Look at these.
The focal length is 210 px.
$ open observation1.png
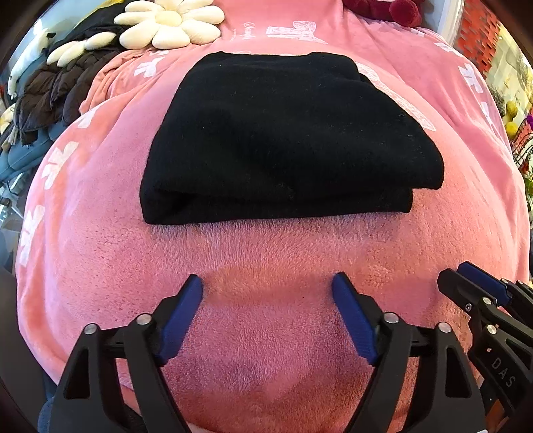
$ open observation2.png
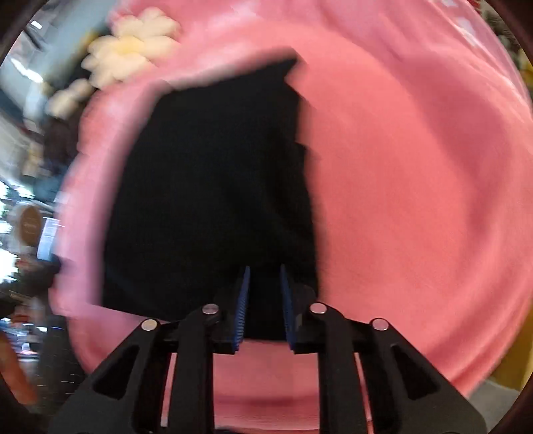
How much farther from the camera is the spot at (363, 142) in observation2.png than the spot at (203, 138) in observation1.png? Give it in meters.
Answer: 0.051m.
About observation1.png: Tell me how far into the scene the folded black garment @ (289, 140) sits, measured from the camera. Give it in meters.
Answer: About 0.101m.
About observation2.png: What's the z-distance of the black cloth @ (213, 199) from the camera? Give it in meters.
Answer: About 0.146m.
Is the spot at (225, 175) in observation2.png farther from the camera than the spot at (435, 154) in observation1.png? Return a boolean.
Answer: True
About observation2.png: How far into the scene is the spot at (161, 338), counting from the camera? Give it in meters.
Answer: About 0.060m.
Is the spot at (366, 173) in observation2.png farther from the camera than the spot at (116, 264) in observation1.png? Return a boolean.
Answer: True
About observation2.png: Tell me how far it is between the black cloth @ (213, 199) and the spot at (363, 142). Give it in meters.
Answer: About 0.136m.
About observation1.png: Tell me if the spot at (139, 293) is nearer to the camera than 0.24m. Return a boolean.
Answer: True
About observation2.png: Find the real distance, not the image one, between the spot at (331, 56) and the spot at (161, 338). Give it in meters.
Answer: About 0.353m.
